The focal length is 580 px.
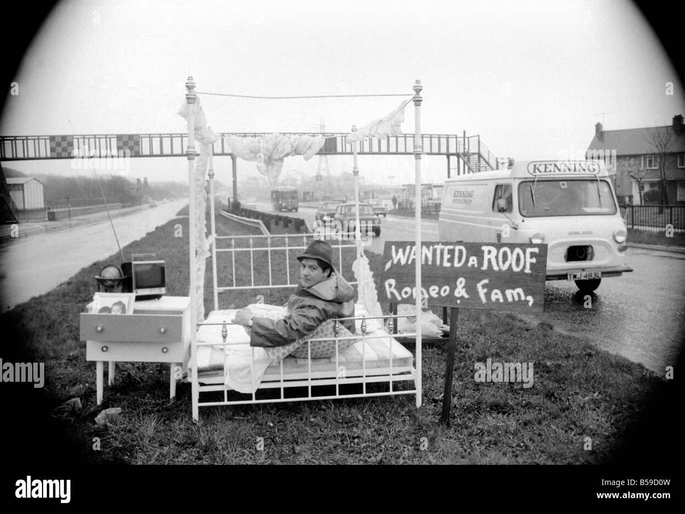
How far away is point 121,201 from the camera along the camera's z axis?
13276mm

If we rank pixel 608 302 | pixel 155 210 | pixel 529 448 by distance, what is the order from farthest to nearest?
pixel 155 210 → pixel 608 302 → pixel 529 448

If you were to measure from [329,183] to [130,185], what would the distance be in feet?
26.9

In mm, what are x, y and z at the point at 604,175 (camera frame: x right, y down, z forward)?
(4586, -1424, 10115)

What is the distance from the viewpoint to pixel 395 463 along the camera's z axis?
3.80m

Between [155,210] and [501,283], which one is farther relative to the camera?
[155,210]

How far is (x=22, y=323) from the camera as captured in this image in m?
7.64

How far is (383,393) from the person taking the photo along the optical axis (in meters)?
4.65

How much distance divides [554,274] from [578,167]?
7.11 feet

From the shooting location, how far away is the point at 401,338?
6293 mm

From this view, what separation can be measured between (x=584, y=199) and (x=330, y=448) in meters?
7.73

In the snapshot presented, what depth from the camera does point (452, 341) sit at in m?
4.21

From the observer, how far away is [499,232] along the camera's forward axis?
10.2 m

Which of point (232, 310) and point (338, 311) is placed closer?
point (338, 311)

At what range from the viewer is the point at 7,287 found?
9.49 meters

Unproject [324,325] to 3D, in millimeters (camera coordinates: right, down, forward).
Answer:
(-144, 545, 4617)

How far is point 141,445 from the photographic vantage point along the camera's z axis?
13.2 feet

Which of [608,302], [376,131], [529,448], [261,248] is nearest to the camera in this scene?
[529,448]

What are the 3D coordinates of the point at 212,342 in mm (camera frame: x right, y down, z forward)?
(-1157, 758, 5149)

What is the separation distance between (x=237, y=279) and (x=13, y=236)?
4482mm

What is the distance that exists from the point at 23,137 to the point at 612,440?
7.26m

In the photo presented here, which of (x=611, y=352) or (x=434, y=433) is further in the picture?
(x=611, y=352)

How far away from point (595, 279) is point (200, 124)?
7362 millimetres
